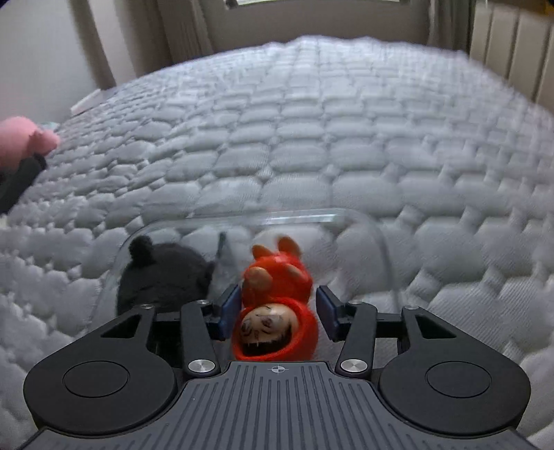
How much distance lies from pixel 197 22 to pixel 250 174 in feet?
6.258

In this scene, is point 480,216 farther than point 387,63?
No

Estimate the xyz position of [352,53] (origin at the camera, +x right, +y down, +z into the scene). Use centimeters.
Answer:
(24.6, -57.1, 67.9)

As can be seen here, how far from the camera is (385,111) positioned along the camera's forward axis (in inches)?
14.44

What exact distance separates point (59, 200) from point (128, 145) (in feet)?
0.561

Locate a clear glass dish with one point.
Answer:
(277,216)

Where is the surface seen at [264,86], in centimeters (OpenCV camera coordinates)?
(-2.9, -31.5, 51.3)

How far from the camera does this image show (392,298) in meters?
0.173

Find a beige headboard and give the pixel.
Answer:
(512,45)

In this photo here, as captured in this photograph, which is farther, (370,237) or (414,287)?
(370,237)

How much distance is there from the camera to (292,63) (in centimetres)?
62.7

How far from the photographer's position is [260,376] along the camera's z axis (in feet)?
0.179

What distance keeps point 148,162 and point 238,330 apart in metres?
0.338

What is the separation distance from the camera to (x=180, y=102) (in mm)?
530

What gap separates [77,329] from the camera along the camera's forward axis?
0.595 feet

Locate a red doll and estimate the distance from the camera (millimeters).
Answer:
[277, 297], 128 millimeters

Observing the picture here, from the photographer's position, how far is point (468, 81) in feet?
1.620

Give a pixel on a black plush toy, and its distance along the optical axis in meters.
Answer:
[163,273], 0.140 meters

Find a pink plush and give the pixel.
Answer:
[24, 142]

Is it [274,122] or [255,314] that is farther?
[274,122]

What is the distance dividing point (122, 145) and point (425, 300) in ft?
1.744

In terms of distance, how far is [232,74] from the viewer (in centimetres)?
63.2
